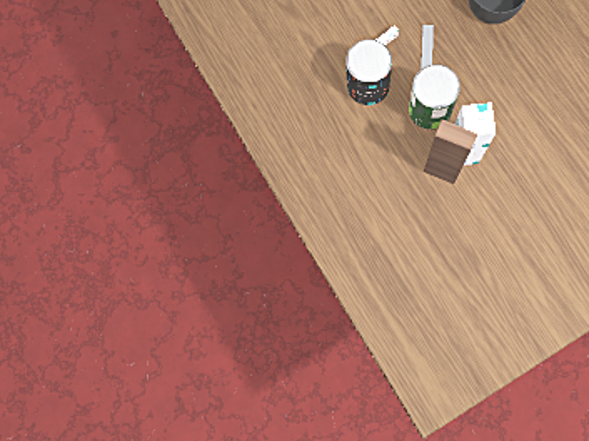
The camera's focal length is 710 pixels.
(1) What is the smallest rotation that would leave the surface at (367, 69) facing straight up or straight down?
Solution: Roughly 2°.
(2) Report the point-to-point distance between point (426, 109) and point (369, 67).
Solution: Roughly 0.11 m.
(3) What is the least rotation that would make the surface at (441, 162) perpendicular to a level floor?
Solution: Roughly 0°.
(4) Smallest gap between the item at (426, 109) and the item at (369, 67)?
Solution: Roughly 0.04 m.
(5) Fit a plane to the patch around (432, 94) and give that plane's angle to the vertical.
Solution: Roughly 88°.
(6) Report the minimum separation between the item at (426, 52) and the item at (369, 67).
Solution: Roughly 0.06 m.
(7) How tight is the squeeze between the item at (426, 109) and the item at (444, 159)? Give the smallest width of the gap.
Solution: Roughly 0.05 m.
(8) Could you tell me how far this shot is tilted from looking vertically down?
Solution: Roughly 13°.
